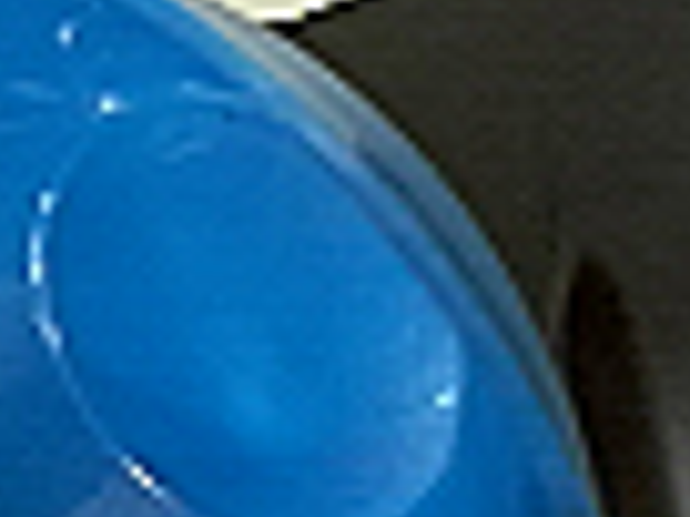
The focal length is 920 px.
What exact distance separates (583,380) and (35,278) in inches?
11.60

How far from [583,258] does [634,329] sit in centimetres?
4.1

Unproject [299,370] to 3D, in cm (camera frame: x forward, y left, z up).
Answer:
(17.4, 0.8, -2.1)

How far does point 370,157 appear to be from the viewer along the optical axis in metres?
0.097

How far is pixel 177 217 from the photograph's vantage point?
0.176 metres

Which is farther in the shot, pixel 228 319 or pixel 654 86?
pixel 654 86

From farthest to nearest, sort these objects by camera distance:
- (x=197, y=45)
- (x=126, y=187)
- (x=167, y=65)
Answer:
1. (x=126, y=187)
2. (x=167, y=65)
3. (x=197, y=45)

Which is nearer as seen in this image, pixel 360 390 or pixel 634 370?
pixel 360 390

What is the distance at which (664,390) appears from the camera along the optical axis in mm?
411

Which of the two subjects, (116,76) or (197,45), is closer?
(197,45)

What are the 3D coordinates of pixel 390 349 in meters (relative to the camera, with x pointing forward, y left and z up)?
(0.167, -0.008, -0.016)

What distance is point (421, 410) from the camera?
169 millimetres

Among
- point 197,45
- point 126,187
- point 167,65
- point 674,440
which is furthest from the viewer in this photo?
point 674,440

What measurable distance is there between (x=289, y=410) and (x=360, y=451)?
16 millimetres

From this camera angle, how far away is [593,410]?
418 millimetres

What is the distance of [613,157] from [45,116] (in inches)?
12.64

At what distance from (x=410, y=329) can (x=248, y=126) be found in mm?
46

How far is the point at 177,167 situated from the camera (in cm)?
17.3

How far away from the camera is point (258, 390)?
17.9 centimetres

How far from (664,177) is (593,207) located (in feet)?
0.117

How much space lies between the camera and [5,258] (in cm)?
18.9

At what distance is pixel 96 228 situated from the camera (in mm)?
185

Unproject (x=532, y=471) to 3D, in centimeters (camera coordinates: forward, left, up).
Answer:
(11.1, -2.3, -2.6)
